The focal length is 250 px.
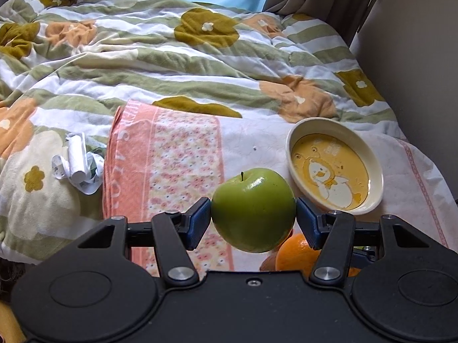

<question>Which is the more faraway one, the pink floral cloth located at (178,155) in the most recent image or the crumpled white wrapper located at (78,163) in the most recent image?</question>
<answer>crumpled white wrapper</answer>
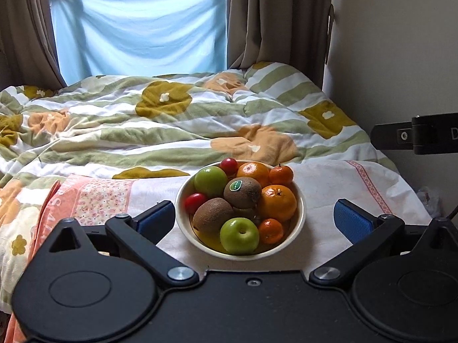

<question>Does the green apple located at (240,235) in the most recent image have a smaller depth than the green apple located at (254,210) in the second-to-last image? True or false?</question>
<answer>False.</answer>
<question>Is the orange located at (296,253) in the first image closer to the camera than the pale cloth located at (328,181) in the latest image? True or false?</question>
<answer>True.</answer>
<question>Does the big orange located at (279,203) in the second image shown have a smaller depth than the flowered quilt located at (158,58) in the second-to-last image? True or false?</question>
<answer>True.</answer>
